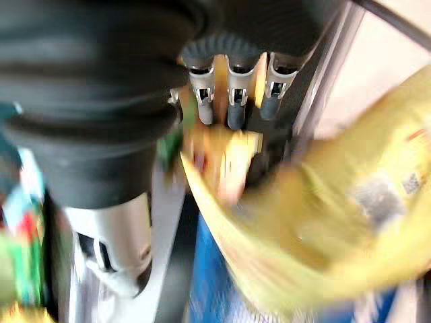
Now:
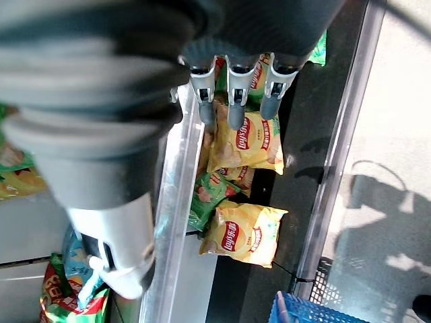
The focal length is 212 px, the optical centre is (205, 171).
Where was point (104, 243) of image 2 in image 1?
on the gripper
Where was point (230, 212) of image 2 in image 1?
[201, 135]
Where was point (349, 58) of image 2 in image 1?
out of view
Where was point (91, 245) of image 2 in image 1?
on the gripper
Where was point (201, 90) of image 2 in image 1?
on the gripper
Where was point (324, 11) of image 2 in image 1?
on the gripper
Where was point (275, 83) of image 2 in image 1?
on the gripper
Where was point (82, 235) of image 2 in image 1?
on the gripper
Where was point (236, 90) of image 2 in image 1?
on the gripper
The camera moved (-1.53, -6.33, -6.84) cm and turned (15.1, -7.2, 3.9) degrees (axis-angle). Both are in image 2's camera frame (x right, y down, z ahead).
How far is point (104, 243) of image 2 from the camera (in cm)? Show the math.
Same point in image 1: it moves with the camera, so can't triangulate
Depth ~ 6.5 cm
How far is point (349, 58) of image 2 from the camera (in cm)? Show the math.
Same point in image 1: out of view, so can't triangulate
Depth ~ 49.2 cm
